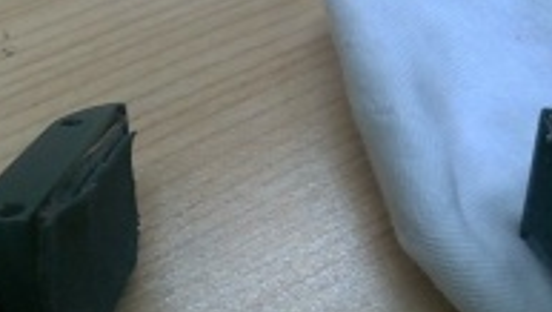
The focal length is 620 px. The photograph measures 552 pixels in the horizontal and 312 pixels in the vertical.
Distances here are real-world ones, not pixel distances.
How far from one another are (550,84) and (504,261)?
0.118 feet

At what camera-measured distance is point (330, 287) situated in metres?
0.101

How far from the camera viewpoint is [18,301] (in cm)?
6.6

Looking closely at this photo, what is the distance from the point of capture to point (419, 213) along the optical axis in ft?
0.300

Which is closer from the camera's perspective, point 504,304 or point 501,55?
point 504,304

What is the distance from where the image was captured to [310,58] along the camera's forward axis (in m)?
0.121

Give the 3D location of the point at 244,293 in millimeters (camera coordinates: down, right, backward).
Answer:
(22, -5, -100)

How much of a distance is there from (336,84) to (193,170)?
0.032m

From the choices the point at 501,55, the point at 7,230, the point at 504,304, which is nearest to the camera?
the point at 7,230

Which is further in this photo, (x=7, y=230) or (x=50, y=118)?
(x=50, y=118)

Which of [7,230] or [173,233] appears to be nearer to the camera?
[7,230]

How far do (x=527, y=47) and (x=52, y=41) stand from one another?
88 millimetres

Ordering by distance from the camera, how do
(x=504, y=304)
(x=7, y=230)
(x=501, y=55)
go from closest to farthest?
(x=7, y=230) < (x=504, y=304) < (x=501, y=55)

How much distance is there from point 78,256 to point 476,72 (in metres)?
0.069

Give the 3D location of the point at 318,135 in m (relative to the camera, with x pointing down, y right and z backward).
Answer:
(-0.004, 0.008, -0.113)

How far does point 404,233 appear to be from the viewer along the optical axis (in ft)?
0.325

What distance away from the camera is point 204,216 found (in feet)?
0.348

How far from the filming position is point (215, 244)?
0.104 m

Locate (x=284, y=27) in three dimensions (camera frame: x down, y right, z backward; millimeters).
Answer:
(-26, 2, -124)

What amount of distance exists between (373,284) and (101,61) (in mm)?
66

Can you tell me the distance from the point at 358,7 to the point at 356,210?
34 mm

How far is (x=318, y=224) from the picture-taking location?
0.106 meters

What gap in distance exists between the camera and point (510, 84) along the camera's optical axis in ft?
0.341
